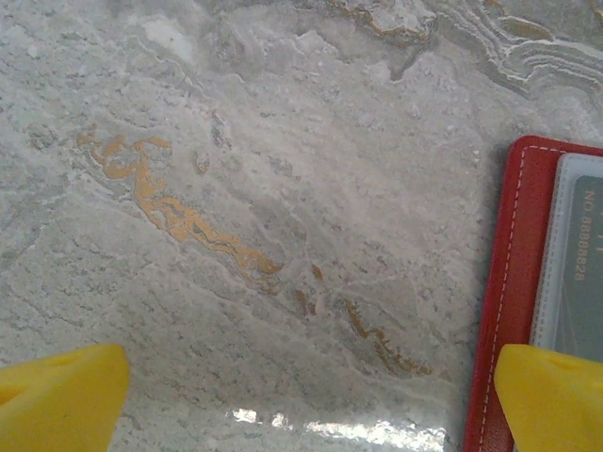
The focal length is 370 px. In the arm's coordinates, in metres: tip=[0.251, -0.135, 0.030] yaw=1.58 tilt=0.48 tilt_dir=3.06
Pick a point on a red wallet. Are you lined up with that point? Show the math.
Red wallet: pixel (510, 298)
Where the gripper would land: (308, 346)
Gap right in the picture ≈ 0.057 m
Gap up in the picture ≈ 0.014 m
Picture right, in the arm's axes = (cos(yaw), sin(yaw)) = (cos(1.58), sin(1.58)) = (-0.009, 1.000)
Picture up, in the arm's axes = (-sin(yaw), cos(yaw)) = (-1.000, -0.009)
Move = gap right × picture right + gap up × picture up = 0.057 × (-0.009, 1.000) + 0.014 × (-1.000, -0.009) = (-0.015, 0.057) m
Goal = tip + move = (0.251, -0.135) + (-0.015, 0.057) = (0.236, -0.078) m
Distance to move = √((-0.015)² + 0.057²) = 0.059 m
Lined up (within 0.02 m)? 0.059 ≥ 0.02, so no
